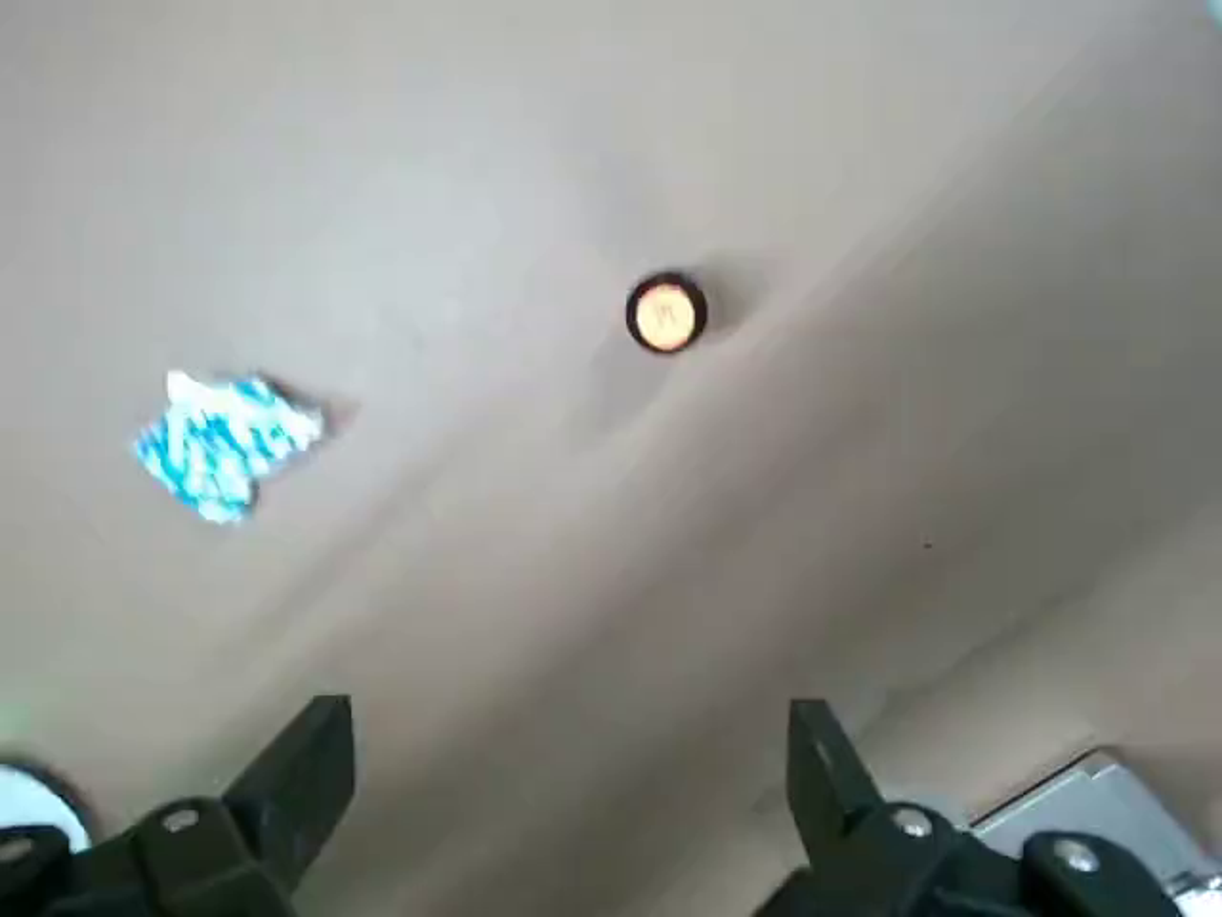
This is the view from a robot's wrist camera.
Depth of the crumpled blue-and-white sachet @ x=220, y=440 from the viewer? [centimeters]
49.6 cm
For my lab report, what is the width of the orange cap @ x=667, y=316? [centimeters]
4.4 cm
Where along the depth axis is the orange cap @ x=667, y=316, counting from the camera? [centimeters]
38.0 cm
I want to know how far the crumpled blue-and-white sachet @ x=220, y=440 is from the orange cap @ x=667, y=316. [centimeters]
32.0 cm
